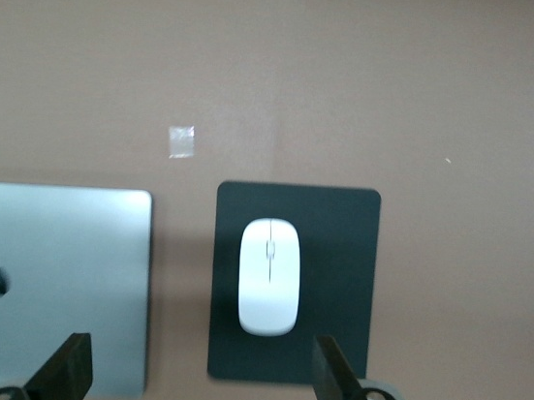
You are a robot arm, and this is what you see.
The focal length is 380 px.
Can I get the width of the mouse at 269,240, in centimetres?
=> In reality, the mouse at 269,240 is 5.9cm wide.
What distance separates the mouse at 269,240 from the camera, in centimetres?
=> The z-distance from the camera to the mouse at 269,240 is 37.1cm.
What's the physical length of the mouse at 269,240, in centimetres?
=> The maximum extent of the mouse at 269,240 is roughly 11.8cm.
